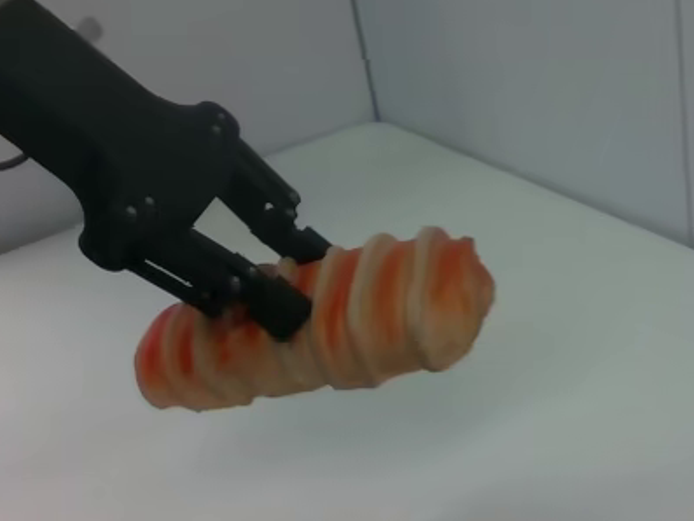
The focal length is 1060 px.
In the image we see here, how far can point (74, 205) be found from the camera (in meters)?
0.897

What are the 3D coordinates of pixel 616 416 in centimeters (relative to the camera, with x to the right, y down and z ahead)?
(12.9, 7.5, 50.2)

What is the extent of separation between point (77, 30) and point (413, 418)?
18.28 inches

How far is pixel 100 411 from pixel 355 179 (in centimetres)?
31.3

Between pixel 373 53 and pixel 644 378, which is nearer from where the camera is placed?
pixel 644 378

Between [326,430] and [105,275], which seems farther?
[105,275]

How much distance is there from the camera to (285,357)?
0.382 meters

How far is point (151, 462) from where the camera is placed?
563 millimetres

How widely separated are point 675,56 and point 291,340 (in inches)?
12.31

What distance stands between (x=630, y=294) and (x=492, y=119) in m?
0.234

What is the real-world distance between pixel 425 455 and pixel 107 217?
0.736ft

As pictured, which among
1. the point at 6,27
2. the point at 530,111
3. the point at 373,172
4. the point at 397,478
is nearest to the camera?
the point at 6,27

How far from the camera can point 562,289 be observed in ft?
2.032

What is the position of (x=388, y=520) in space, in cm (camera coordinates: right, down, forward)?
(1.9, 11.7, 47.8)

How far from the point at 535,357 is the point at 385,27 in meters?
0.410

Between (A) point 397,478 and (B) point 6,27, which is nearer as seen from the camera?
(B) point 6,27

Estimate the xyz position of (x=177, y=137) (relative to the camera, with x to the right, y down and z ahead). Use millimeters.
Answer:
(-57, -42, 364)

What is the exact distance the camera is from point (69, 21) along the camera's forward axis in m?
0.837

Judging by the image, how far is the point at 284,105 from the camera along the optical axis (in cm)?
93.1

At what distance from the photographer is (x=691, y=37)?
21.95 inches

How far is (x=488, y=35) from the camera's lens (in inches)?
29.20

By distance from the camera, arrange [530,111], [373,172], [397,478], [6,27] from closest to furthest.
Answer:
[6,27]
[397,478]
[530,111]
[373,172]

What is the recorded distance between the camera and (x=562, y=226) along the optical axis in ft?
2.268
